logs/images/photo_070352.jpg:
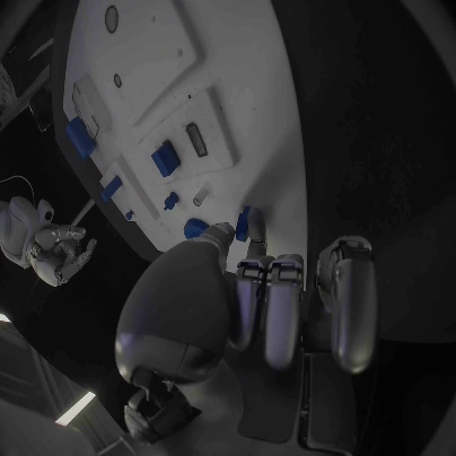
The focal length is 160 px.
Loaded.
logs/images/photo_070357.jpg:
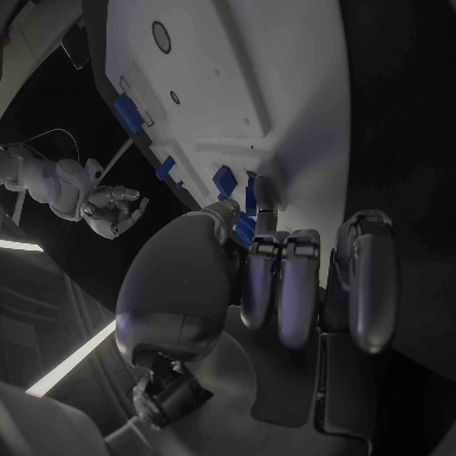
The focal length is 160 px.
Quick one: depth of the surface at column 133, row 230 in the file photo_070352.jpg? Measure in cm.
Approx. 43.4 centimetres.
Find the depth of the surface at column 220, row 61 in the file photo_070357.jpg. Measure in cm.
Approx. 6.9 centimetres.
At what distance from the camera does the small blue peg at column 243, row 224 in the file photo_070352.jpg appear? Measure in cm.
Approx. 13.4 centimetres.
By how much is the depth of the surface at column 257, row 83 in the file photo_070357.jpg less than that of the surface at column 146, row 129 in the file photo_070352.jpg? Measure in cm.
6.3 centimetres.
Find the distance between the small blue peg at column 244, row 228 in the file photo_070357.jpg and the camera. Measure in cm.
Approx. 24.7 centimetres.
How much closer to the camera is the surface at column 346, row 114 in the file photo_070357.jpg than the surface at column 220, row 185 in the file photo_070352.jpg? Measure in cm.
9.3 centimetres.
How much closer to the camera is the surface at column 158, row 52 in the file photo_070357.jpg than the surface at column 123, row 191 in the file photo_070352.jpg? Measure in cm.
14.3 centimetres.
